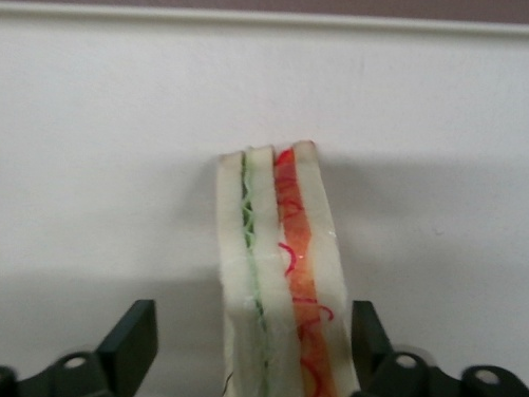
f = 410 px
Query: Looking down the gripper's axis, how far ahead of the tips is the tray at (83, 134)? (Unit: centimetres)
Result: Around 4.8 centimetres to go.
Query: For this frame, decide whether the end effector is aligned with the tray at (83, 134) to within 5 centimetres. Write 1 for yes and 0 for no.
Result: 0
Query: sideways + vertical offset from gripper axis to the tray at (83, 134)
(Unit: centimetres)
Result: It's 8.7 centimetres to the left and 6.9 centimetres up in the gripper's frame.
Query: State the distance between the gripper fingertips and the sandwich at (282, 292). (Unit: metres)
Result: approx 0.027 metres
